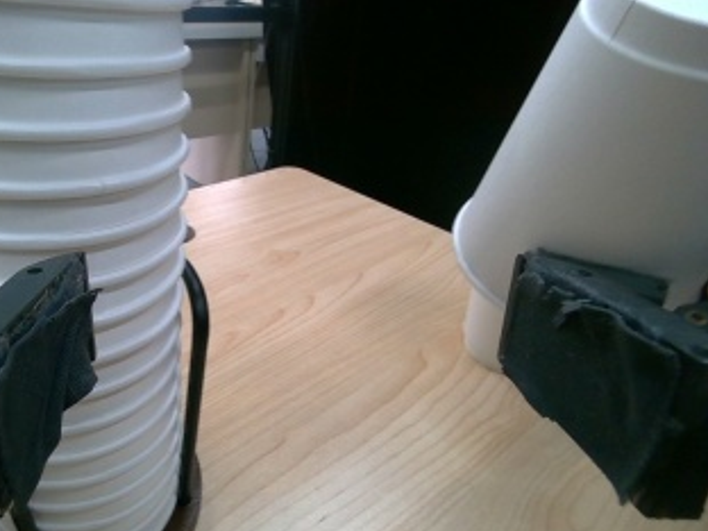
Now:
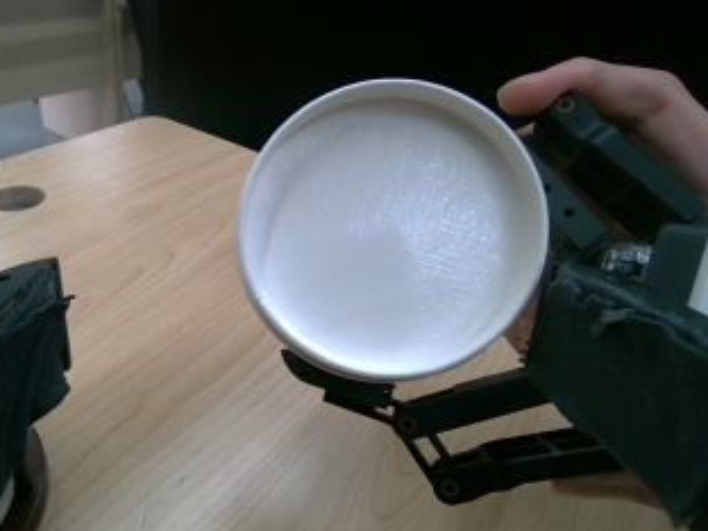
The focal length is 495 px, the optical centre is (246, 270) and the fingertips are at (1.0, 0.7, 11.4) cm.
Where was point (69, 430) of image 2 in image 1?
[219, 451]
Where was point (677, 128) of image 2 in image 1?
out of view
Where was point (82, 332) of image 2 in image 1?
[229, 363]
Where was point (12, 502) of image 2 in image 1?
[174, 509]
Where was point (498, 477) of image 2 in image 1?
out of view
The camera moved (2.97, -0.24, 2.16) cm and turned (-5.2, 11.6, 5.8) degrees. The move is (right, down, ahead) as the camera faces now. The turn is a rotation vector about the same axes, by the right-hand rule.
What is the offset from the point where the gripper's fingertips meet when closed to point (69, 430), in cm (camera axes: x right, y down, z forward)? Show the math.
In image 1: (219, 451)
Lens distortion: small
Without the rotation = (219, 451) rotated by (5.2, -11.6, -5.8) degrees = (135, 413)
Disparity in x = 135 - 69 = 66 px
Pixels from centre = 135 - 246 = -111 px
Depth = (focal length * move right - pixels from centre * move ahead) / disparity = (495 * 2.97 - (-111) * 2.16) / 66 = (1470.15 - (-239.76)) / 66 = 1709.91 / 66 = 25.9 cm
Right of the camera = (x - centre x) * depth / focal length = (69 - 246) * 25.9 / 495 = -9.3 cm
Down from the camera = (y - centre y) * depth / focal length = (430 - 270) * 25.9 / 495 = 8.4 cm
Offset = (right, down, depth) - fingertips = (-9.3, 8.4, 25.9) - (1.0, 0.7, 11.4) = (-10.3, 7.7, 14.5) cm
Would closing now pinch that exact spot? no
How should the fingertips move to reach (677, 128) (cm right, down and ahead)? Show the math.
In image 1: out of view, so can't triangulate
Estimated depth ≈ 14.6 cm
Right of the camera ≈ 12.9 cm
Down from the camera ≈ -4.2 cm
Offset = (right, down, depth) - fingertips = (12.9, -4.2, 14.6) - (1.0, 0.7, 11.4) = (11.9, -4.9, 3.2) cm
Would closing now pinch that exact spot? no
